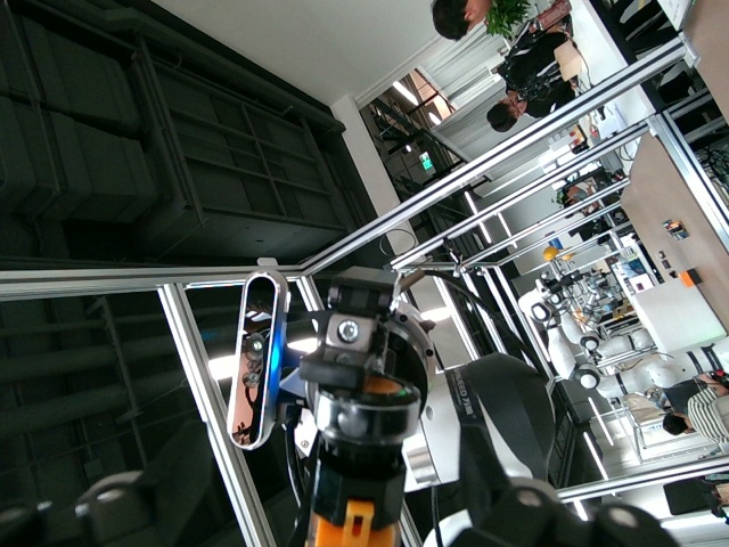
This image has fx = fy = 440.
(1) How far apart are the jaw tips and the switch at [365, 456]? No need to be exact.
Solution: About 2 cm from the switch at [365, 456].
